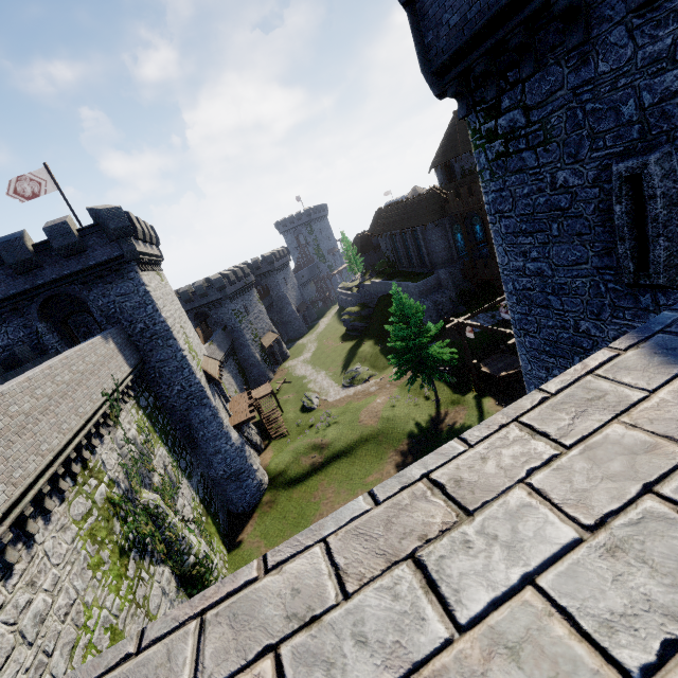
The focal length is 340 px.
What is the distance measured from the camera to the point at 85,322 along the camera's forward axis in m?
28.5

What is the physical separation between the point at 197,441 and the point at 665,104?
27861 millimetres

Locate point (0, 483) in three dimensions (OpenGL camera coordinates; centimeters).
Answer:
(-874, -373, -875)

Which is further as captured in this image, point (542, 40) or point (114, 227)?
point (114, 227)

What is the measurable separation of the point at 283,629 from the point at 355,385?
3950 cm

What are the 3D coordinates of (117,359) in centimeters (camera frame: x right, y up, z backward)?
(-1248, -116, -1906)

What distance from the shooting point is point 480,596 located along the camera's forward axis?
748mm

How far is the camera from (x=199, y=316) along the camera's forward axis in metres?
50.7

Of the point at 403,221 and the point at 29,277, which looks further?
the point at 403,221

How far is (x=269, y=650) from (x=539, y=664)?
0.58 m

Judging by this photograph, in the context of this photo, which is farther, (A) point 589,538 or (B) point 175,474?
(B) point 175,474

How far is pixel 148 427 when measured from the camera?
2020cm

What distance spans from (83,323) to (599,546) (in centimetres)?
3545

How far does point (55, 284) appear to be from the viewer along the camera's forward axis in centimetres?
2048

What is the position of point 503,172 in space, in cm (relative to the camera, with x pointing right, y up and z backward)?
(419, 424, -862)

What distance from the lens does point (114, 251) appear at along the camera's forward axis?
21.0 m

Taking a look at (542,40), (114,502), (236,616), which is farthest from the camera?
(114,502)

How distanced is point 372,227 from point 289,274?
2108 cm

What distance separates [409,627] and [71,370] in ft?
58.0

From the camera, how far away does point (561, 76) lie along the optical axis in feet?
21.4

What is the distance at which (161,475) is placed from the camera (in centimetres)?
1786

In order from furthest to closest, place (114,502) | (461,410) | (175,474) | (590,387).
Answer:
(461,410), (175,474), (114,502), (590,387)

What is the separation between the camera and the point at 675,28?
4.96 m
